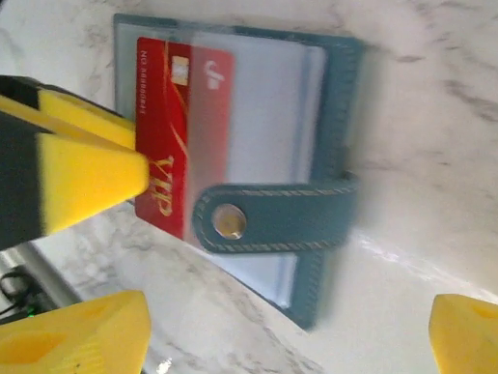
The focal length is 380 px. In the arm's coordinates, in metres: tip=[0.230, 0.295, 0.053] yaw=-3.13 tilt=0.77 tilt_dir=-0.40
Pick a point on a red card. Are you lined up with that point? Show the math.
Red card: pixel (183, 89)
Going straight down, the gripper lands at: (376, 261)
Offset right in the picture ≈ -0.079 m
Offset up in the picture ≈ 0.058 m
Picture right, in the arm's axes = (cos(yaw), sin(yaw)) = (cos(-3.13), sin(-3.13)) = (-1.000, -0.012)
Picture up, in the arm's axes = (-sin(yaw), cos(yaw)) = (0.012, -1.000)
Move = offset right * picture right + offset up * picture up = -0.079 * (-1.000, -0.012) + 0.058 * (0.012, -1.000) = (0.080, -0.057) m
Target = tip + move = (0.230, 0.295) + (0.080, -0.057) = (0.310, 0.238) m
Distance to move = sqrt(0.080^2 + (-0.057)^2) = 0.098 m
Lined up (within 0.02 m)? 0.098 >= 0.02, so no
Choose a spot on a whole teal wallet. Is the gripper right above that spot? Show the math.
Whole teal wallet: pixel (299, 219)
Going straight down, the gripper lands at: (376, 261)
Offset right in the picture ≈ -0.014 m
Offset up in the picture ≈ 0.016 m
Picture right, in the arm's axes = (cos(yaw), sin(yaw)) = (cos(-3.13), sin(-3.13)) = (-1.000, -0.012)
Picture up, in the arm's axes = (-sin(yaw), cos(yaw)) = (0.012, -1.000)
Move = offset right * picture right + offset up * picture up = -0.014 * (-1.000, -0.012) + 0.016 * (0.012, -1.000) = (0.014, -0.016) m
Target = tip + move = (0.230, 0.295) + (0.014, -0.016) = (0.244, 0.279) m
Distance to move = sqrt(0.014^2 + (-0.016)^2) = 0.021 m
Lined up (within 0.02 m)? 0.021 >= 0.02, so no
